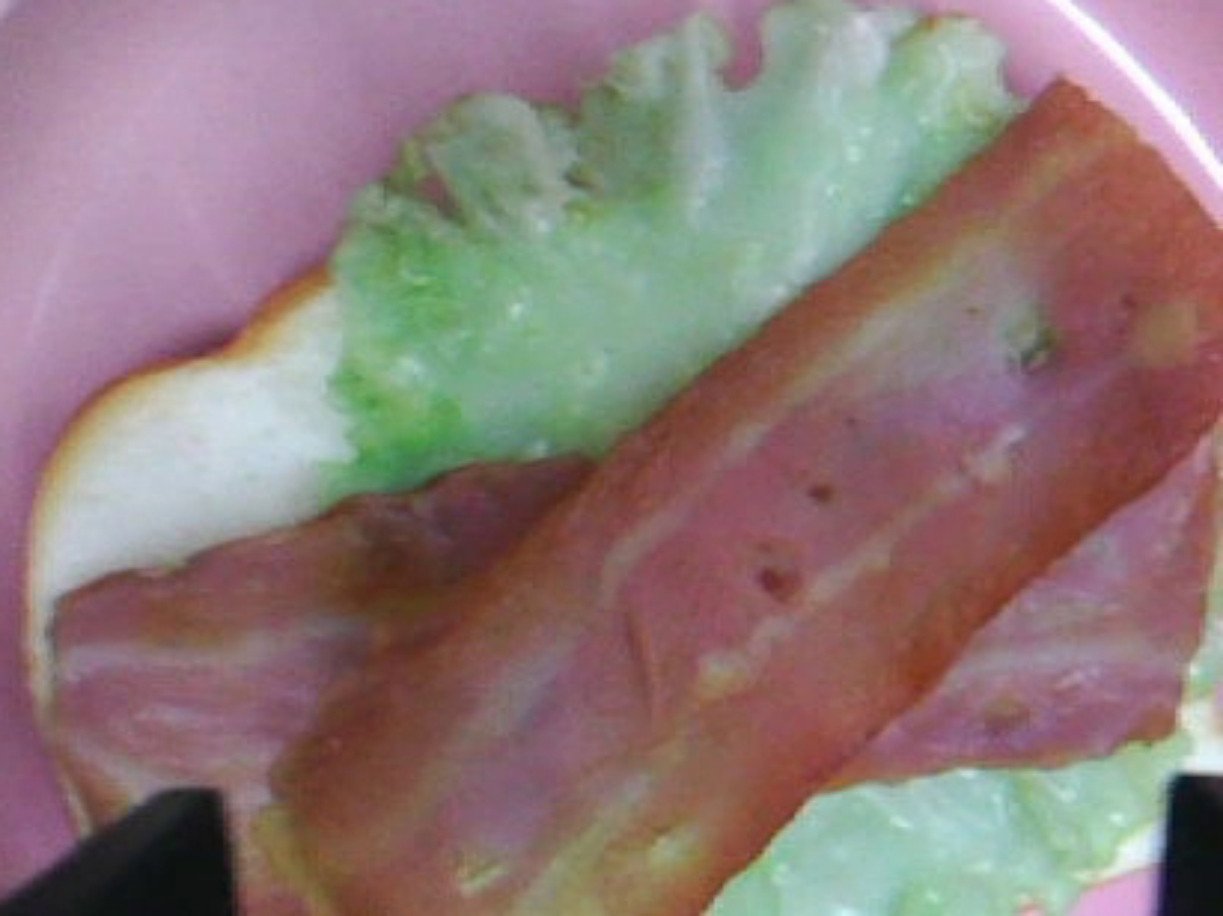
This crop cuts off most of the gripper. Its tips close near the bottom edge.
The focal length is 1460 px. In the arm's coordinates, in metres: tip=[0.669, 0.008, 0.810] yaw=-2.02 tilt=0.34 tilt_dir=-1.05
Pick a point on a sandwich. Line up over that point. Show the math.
Sandwich: at (676, 593)
Going straight down, the gripper lands at: (640, 801)
Error right in the image ≈ 0.005 m
Error up in the image ≈ 0.020 m
Image right, in the arm's axes = (cos(yaw), sin(yaw)) = (cos(-2.02), sin(-2.02)) = (-0.434, -0.901)
Image up, in the arm's axes = (-sin(yaw), cos(yaw)) = (0.901, -0.434)
Move = error right · image right + error up · image up = 0.005 · (-0.434, -0.901) + 0.020 · (0.901, -0.434) = (0.016, -0.013) m
Goal = tip + move = (0.669, 0.008) + (0.016, -0.013) = (0.685, -0.005) m
Length of the move = √(0.016² + (-0.013)²) = 0.021 m
Already lined up (within 0.02 m)? 0.021 ≥ 0.02, so no
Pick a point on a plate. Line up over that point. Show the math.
Plate: at (135, 135)
Going straight down, the gripper lands at: (640, 801)
Error right in the image ≈ -0.051 m
Error up in the image ≈ 0.067 m
Image right, in the arm's axes = (cos(yaw), sin(yaw)) = (cos(-2.02), sin(-2.02)) = (-0.434, -0.901)
Image up, in the arm's axes = (-sin(yaw), cos(yaw)) = (0.901, -0.434)
Move = error right · image right + error up · image up = -0.051 · (-0.434, -0.901) + 0.067 · (0.901, -0.434) = (0.083, 0.017) m
Goal = tip + move = (0.669, 0.008) + (0.083, 0.017) = (0.752, 0.025) m
Length of the move = √(0.083² + 0.017²) = 0.085 m
Already lined up (within 0.02 m)? 0.085 ≥ 0.02, so no
